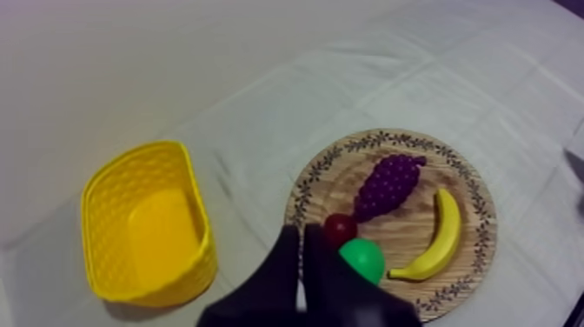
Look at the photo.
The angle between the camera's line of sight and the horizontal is 54°.
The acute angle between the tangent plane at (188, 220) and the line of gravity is 87°.
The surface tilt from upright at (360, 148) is 83°.
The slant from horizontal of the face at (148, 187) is 79°.
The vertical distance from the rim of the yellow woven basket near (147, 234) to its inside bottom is 10.8 cm.
